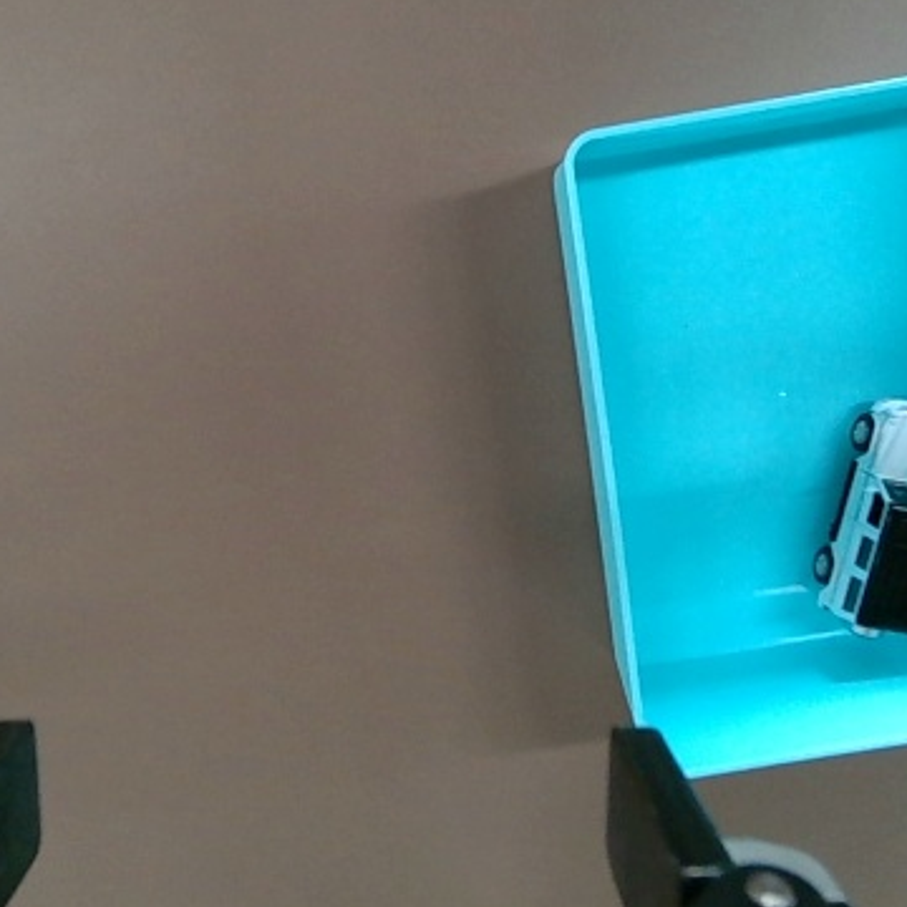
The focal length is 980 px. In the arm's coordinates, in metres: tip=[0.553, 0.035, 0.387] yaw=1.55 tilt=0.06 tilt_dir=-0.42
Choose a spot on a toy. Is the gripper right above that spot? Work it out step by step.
Toy: at (880, 568)
Where the gripper would land: (385, 384)
Offset right in the picture ~ 0.264 m
Offset up in the picture ~ -0.095 m
Picture right, in the arm's axes = (cos(yaw), sin(yaw)) = (cos(1.55), sin(1.55)) = (0.021, 1.000)
Picture up, in the arm's axes = (-sin(yaw), cos(yaw)) = (-1.000, 0.021)
Move = offset right * picture right + offset up * picture up = 0.264 * (0.021, 1.000) + (-0.095) * (-1.000, 0.021) = (0.101, 0.262) m
Goal = tip + move = (0.553, 0.035) + (0.101, 0.262) = (0.654, 0.297) m
Length of the move = sqrt(0.101**2 + 0.262**2) = 0.281 m
Lined up (within 0.02 m)? 0.281 >= 0.02, so no
